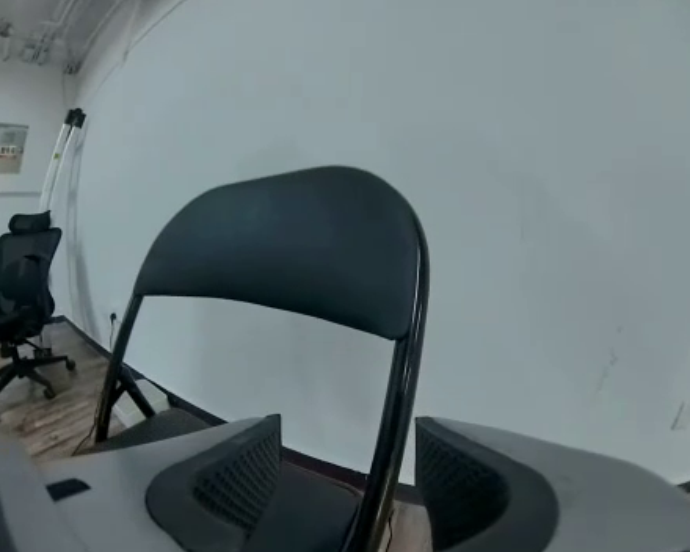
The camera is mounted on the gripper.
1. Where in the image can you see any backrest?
(289, 250)
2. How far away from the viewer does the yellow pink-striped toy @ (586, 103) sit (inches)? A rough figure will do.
This photo doesn't show any yellow pink-striped toy.
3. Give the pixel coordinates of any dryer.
I can't see the dryer here.
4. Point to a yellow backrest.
There isn't a yellow backrest in this view.
